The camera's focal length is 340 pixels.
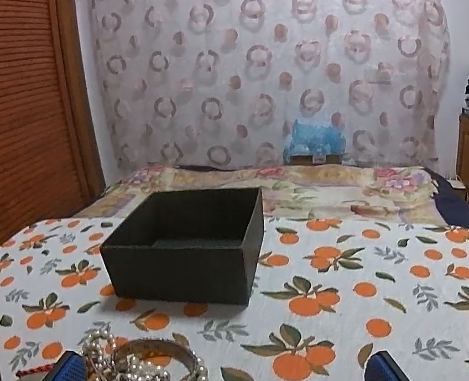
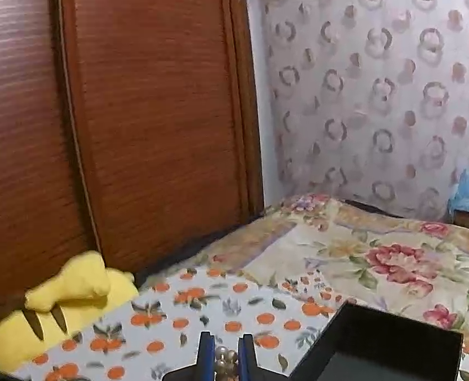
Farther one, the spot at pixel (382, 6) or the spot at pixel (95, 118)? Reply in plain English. It would be the spot at pixel (382, 6).
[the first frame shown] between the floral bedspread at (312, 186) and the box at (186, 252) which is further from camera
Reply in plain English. The floral bedspread is the farther one.
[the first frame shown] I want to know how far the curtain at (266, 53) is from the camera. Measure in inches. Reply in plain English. Its depth is about 79.9in.
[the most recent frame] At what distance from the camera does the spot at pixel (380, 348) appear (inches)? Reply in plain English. Looks like 11.5in.
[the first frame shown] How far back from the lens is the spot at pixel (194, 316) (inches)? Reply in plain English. About 10.5in.
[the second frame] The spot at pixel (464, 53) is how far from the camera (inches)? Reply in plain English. Maybe 59.7in.
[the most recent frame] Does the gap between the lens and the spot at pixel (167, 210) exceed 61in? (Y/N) N
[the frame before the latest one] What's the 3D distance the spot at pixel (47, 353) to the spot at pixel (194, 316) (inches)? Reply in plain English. About 5.3in apart.
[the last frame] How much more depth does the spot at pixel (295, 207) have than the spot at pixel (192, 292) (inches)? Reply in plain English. Around 39.7in, I think.
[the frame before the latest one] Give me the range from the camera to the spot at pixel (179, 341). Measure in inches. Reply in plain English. 9.5in from the camera.
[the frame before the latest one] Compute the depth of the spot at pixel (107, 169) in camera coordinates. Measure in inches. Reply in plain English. Roughly 94.9in.
